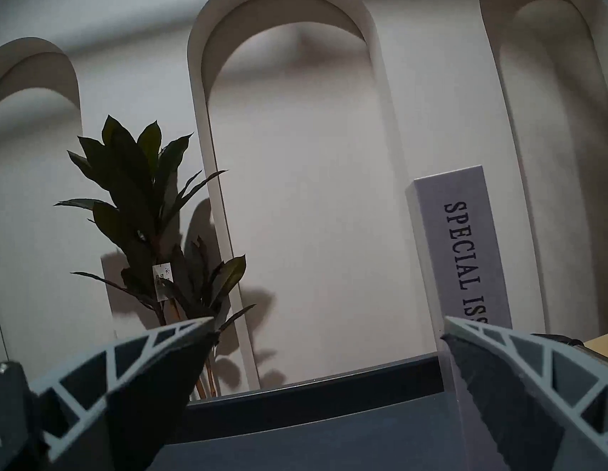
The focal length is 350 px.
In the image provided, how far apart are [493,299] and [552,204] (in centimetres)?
176.5

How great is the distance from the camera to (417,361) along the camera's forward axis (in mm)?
426

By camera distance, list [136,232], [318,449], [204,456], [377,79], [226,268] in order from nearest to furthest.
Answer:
[318,449] < [204,456] < [136,232] < [226,268] < [377,79]

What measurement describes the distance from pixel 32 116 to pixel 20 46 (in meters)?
0.352

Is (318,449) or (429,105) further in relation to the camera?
(429,105)

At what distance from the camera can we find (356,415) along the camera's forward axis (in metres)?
0.425

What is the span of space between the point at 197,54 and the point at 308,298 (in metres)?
1.203

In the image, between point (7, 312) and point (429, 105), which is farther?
point (7, 312)

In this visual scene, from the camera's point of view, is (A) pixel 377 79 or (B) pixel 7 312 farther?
(B) pixel 7 312

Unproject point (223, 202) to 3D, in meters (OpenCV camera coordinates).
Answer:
(-0.368, -0.146, 1.579)

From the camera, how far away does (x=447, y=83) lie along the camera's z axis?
1362 millimetres

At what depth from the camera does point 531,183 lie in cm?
154.9

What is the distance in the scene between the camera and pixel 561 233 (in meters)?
1.549

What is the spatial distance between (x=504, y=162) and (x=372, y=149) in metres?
0.579

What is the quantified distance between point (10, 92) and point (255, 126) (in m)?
1.327

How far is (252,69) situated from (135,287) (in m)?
1.071

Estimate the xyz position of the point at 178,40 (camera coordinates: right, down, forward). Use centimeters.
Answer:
(-52.9, -80.7, 137.4)

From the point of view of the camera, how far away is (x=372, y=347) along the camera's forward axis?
1585 mm

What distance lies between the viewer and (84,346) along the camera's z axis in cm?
159.7

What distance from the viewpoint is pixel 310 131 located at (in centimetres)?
156.5

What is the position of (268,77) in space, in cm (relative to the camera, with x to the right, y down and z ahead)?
(-17.3, -72.8, 156.3)

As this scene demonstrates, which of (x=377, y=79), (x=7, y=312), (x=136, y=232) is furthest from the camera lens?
(x=7, y=312)

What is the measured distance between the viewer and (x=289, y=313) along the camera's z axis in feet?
5.240
